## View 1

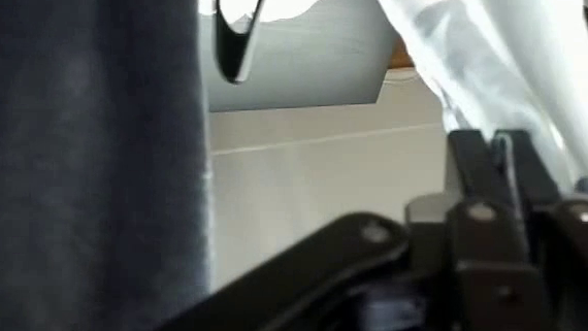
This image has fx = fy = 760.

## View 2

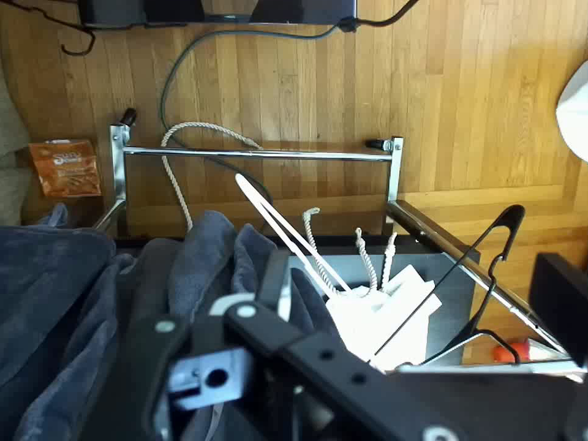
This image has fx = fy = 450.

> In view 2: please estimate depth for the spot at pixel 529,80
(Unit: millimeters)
1287
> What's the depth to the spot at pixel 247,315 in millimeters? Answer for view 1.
104
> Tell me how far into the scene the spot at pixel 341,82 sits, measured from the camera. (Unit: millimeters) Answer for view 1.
993
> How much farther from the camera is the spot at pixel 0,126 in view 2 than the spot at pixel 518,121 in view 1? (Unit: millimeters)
910
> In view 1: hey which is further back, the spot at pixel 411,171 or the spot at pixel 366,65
spot at pixel 411,171
